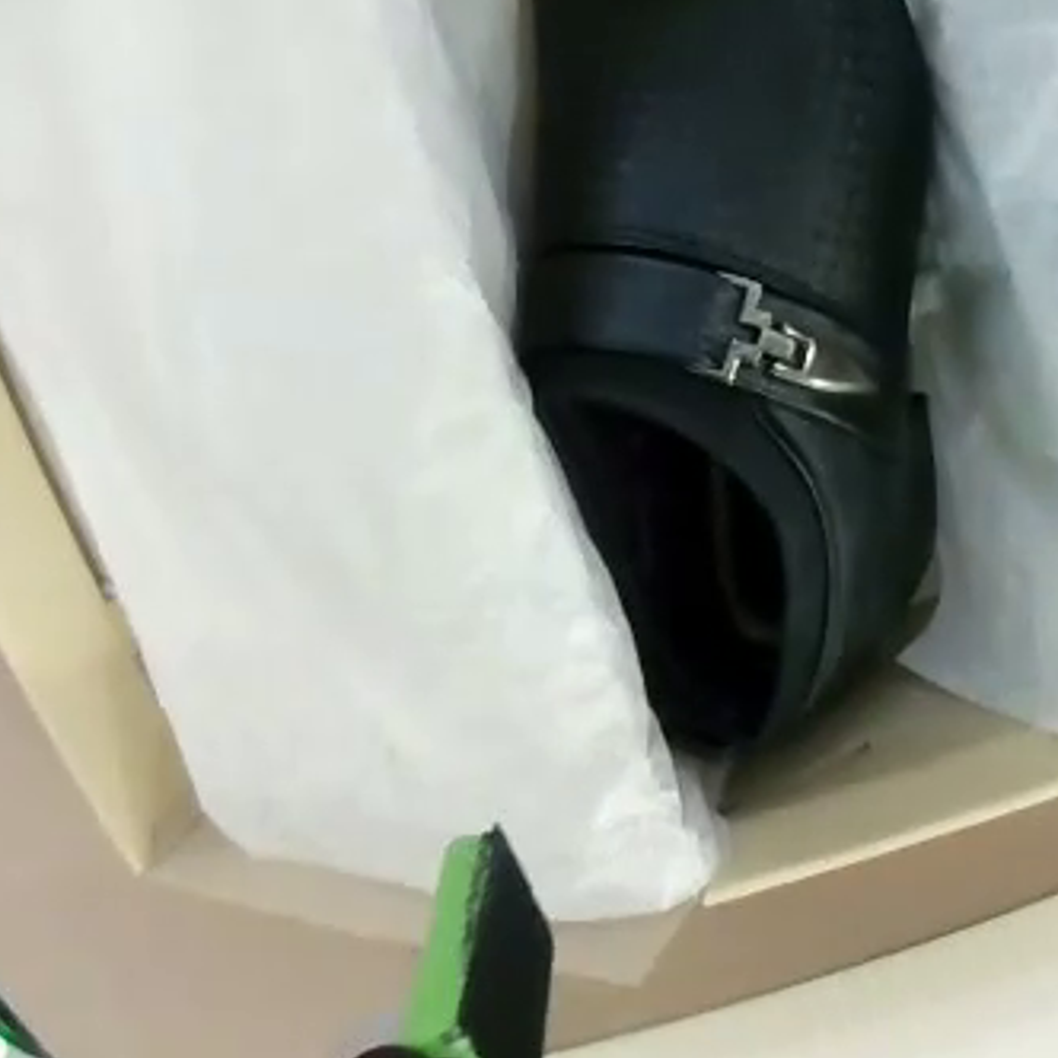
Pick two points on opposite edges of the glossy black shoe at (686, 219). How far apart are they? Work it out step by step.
Real size ≈ 8.9 cm
Edges: (533, 219), (919, 219)
Apparent size = 919 − 533 = 386 px
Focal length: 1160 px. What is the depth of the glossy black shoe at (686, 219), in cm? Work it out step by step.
Depth = focal length × real size ÷ apparent size = 1160 × 8.9 ÷ 386 = 26.7 cm
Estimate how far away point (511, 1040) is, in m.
0.114
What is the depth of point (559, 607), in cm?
25.5
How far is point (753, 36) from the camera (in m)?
0.243
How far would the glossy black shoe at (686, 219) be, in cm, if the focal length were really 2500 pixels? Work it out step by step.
Depth = focal length × real size ÷ apparent size = 2500 × 8.9 ÷ 386 = 57.6 cm
